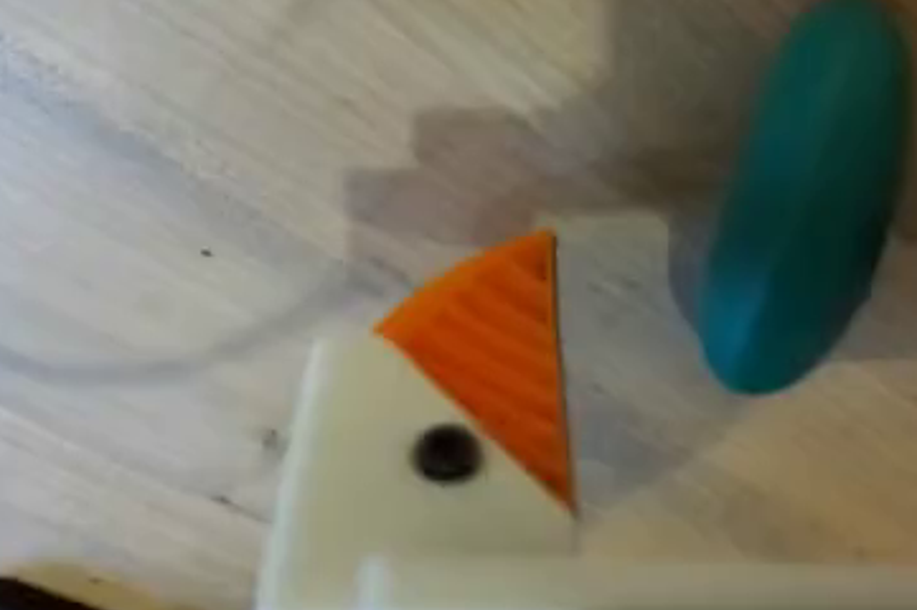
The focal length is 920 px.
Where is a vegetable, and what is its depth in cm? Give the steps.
Pixel: (811, 184)
Endpoints: (734, 167), (890, 220)
Apparent span = √((890 - 734)² + (220 - 167)²) = 165 px
Real span ≈ 3.1 cm
Depth = focal length × real span / apparent span = 920 × 3.1 / 165 = 17.3 cm
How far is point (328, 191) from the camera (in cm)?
19.7
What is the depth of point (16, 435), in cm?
23.0
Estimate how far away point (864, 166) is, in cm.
16.8
